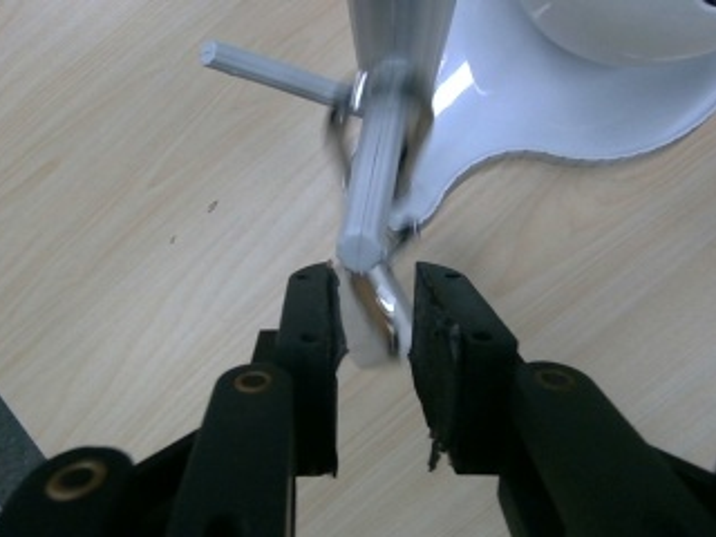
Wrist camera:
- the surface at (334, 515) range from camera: 29 cm
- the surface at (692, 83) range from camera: 27 cm
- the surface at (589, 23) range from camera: 22 cm
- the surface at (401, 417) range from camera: 29 cm
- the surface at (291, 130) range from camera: 30 cm
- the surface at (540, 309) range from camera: 29 cm
